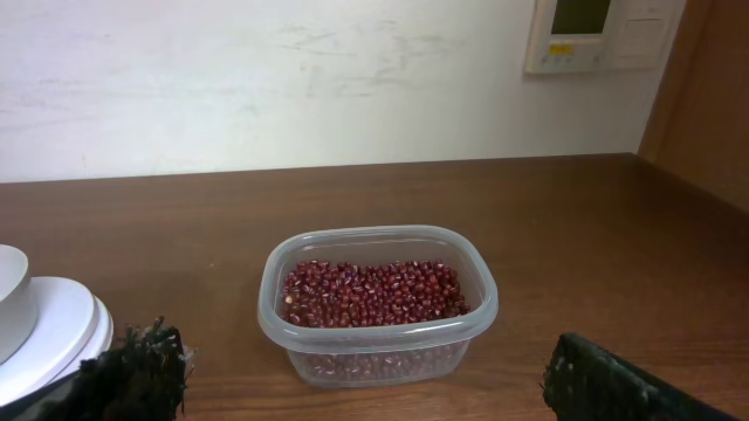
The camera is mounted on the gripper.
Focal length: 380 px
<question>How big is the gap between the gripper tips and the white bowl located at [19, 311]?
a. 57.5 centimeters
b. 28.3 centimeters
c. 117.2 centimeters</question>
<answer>b.</answer>
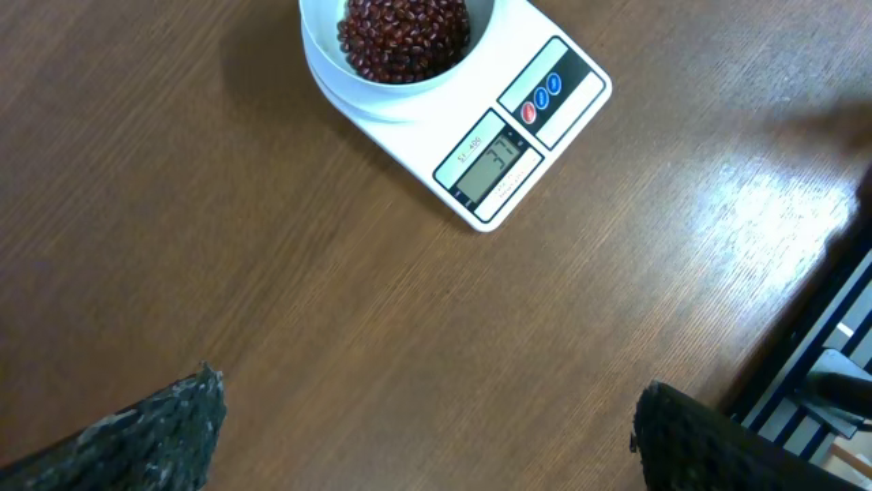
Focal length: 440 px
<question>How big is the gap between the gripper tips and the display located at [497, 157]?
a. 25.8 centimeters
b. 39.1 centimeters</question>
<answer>a.</answer>
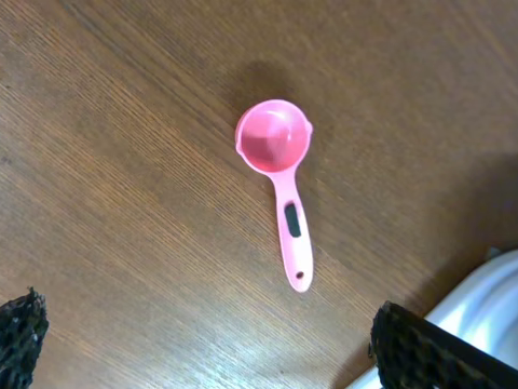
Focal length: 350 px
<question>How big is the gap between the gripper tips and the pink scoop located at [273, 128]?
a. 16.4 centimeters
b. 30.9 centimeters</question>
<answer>a.</answer>
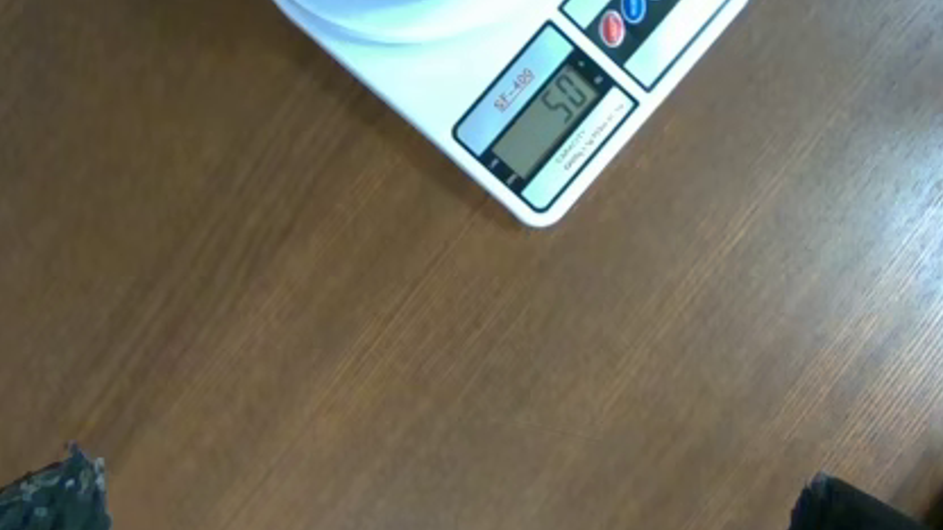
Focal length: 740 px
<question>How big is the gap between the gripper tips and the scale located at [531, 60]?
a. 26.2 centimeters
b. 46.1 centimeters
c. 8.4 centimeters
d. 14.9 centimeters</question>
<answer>a.</answer>
